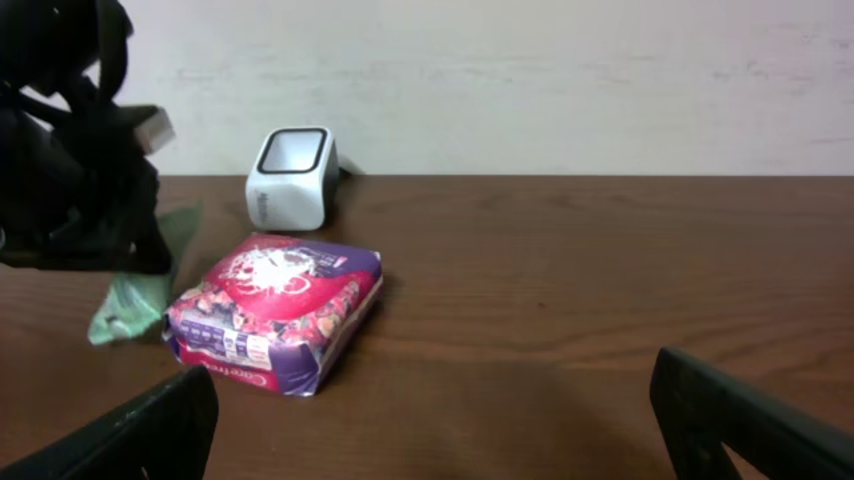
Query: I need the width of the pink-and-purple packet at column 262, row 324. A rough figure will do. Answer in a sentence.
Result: The real width of the pink-and-purple packet at column 262, row 324 is roughly 12 cm.
